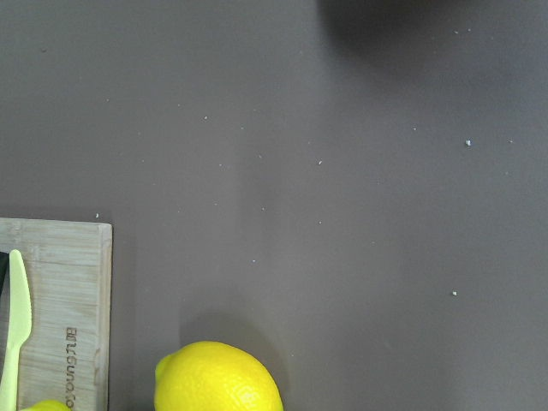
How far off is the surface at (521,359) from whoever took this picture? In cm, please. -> 25.5
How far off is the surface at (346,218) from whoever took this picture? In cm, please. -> 28.5
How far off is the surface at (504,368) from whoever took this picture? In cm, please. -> 25.8
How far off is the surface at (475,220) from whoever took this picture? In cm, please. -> 26.3
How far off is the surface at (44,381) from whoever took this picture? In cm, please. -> 32.8
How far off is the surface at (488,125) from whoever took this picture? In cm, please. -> 26.2
